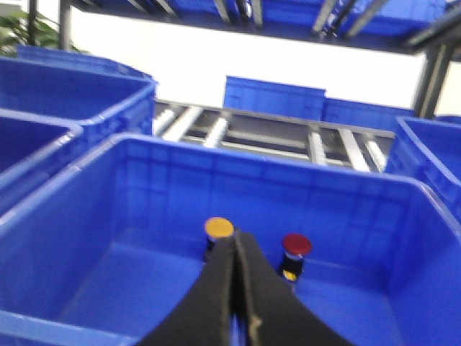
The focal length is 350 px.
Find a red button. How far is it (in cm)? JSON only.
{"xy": [295, 243], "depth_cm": 45.9}
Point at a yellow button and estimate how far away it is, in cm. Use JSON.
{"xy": [218, 227], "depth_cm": 46.6}
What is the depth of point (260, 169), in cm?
48.6
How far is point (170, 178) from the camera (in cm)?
51.4
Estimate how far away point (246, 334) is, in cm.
7.4
